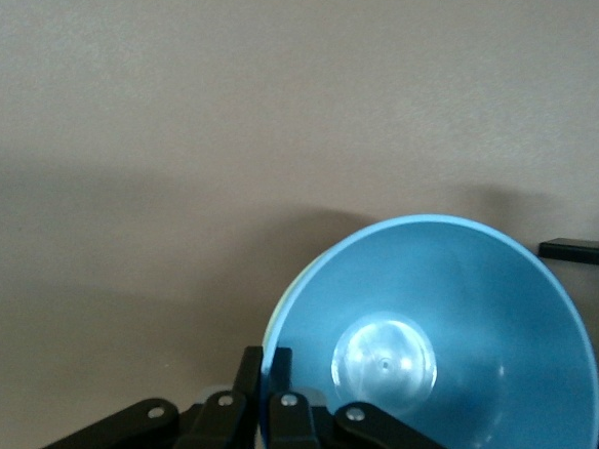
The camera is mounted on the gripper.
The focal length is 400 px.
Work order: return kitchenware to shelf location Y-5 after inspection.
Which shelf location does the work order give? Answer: Shelf location Y-5
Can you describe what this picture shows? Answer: A black gripper is at the rim of a blue bowl in front of a plain greyish-beige surface, with part of a dark object at the right edge.
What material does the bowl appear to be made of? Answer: It seems to be made of smooth plastic.
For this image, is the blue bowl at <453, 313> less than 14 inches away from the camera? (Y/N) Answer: Y
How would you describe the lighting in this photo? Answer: The lighting is rather dim, with soft shadows on the plain surface and bright reflections inside the bowl.
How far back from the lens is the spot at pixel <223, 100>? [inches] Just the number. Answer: 8.1
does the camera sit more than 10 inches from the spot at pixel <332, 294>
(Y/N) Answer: N
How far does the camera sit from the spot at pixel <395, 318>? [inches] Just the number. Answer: 7.7
